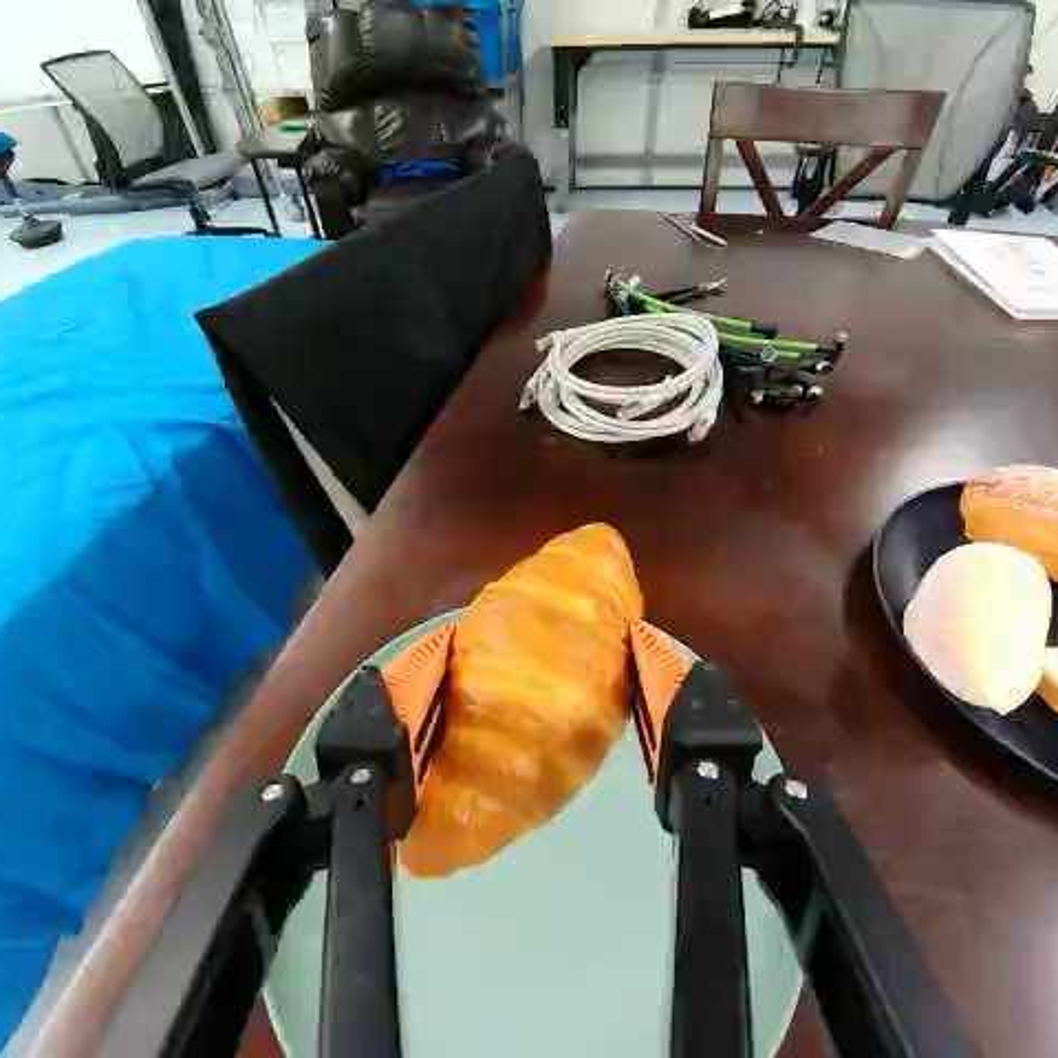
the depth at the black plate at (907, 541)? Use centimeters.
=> Roughly 38.2 centimeters.
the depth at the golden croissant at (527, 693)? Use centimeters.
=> Roughly 15.4 centimeters.
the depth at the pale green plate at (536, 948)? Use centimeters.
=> Roughly 22.8 centimeters.
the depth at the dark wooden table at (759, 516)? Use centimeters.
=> Roughly 41.1 centimeters.
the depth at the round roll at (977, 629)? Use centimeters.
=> Roughly 28.0 centimeters.
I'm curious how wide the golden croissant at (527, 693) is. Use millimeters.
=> Roughly 56 millimeters.
